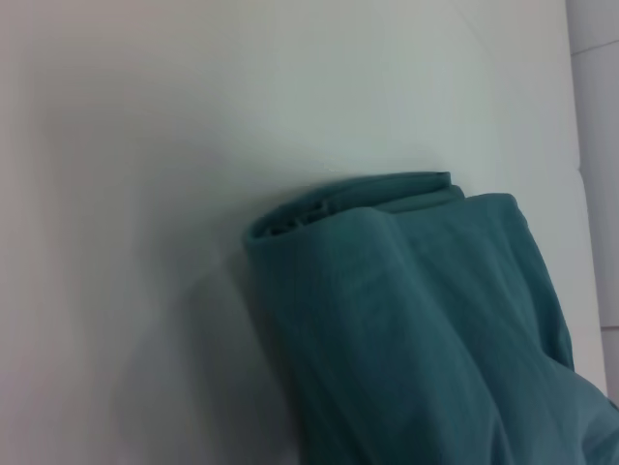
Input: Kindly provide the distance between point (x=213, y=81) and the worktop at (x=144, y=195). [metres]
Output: 0.058 m
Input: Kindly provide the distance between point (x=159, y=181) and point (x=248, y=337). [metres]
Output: 0.062 m
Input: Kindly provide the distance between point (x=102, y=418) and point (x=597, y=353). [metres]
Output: 0.665 m
